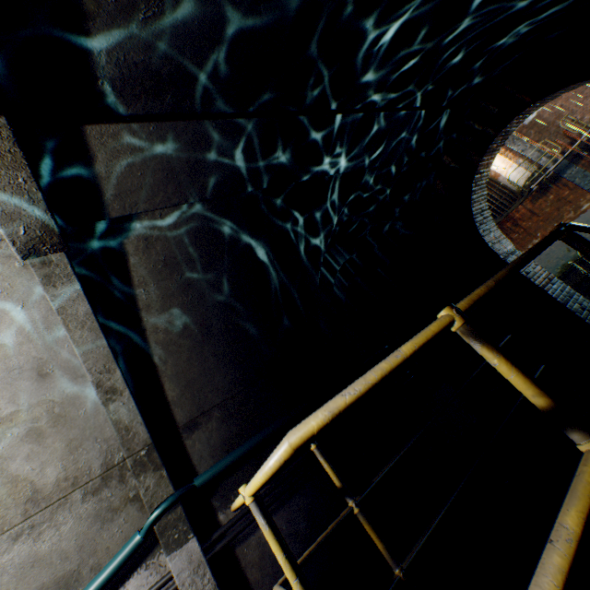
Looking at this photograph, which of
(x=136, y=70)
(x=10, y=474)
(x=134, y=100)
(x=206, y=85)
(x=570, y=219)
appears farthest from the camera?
(x=570, y=219)

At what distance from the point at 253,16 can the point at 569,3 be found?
3.79 metres

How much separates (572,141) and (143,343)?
70.2ft

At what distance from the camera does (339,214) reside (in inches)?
194

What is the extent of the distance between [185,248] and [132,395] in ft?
5.53

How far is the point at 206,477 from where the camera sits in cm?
305

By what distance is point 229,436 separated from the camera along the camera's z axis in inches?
136

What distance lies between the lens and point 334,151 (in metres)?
3.88

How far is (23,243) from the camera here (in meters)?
2.28

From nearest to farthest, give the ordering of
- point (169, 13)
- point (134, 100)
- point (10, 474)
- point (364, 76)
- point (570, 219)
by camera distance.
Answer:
point (169, 13)
point (134, 100)
point (10, 474)
point (364, 76)
point (570, 219)

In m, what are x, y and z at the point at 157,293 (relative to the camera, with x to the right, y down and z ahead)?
(-1.58, -0.02, 3.38)

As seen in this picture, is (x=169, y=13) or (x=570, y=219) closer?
(x=169, y=13)

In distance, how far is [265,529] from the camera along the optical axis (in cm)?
123

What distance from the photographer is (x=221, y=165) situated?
3.00 metres

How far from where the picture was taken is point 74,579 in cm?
252

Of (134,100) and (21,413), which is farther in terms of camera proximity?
(21,413)

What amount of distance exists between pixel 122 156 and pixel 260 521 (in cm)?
268

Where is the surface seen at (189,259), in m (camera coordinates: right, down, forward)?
(-1.26, -0.42, 3.51)

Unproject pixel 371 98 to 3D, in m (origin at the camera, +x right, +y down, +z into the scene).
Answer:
(0.96, -2.48, 3.71)

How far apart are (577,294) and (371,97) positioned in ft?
19.3

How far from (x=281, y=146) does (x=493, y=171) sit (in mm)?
21218

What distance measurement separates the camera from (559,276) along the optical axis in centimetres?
1491

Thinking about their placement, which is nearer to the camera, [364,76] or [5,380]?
[5,380]
